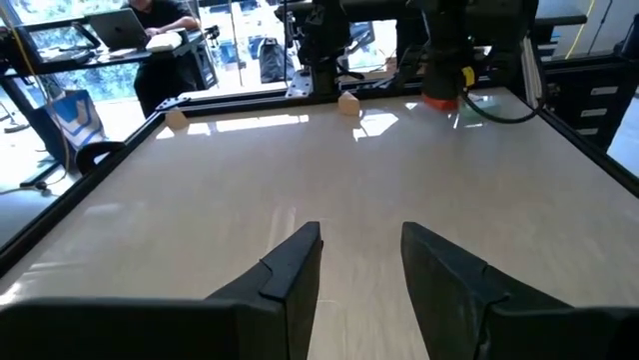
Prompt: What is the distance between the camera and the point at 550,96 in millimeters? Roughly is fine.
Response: 633

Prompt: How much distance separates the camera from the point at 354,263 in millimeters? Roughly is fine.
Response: 331

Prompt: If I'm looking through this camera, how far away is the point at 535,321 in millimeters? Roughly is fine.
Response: 45

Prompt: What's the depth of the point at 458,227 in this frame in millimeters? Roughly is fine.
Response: 353

